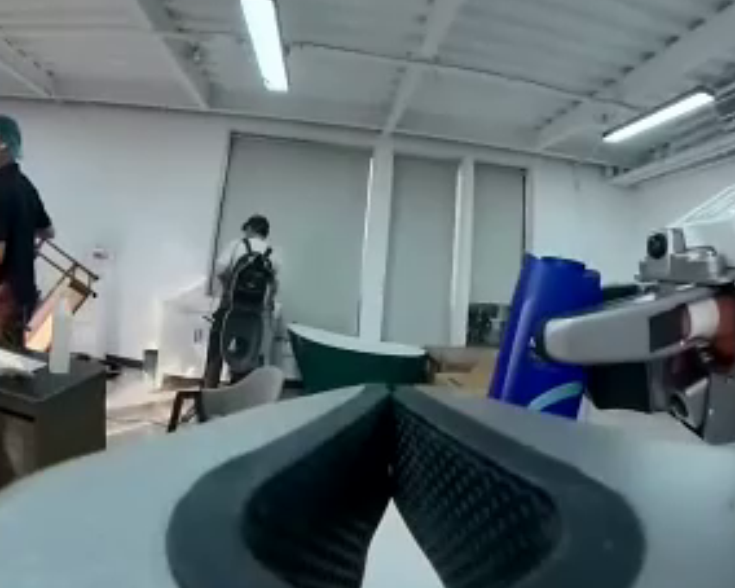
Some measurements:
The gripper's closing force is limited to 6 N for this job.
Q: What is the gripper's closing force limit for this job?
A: The closing force is limited to 6 N.
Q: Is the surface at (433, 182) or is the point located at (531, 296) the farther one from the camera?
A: surface at (433, 182)
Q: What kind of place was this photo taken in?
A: An indoor room like a workshop
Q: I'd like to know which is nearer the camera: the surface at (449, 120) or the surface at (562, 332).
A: surface at (562, 332)
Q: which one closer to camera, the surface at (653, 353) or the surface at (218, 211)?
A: surface at (653, 353)
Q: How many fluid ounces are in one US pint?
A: 16 fluid ounces
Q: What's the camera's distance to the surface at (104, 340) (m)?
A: 3.63
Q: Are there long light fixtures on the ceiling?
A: Yes, there are.
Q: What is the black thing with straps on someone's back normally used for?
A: Carrying belongings
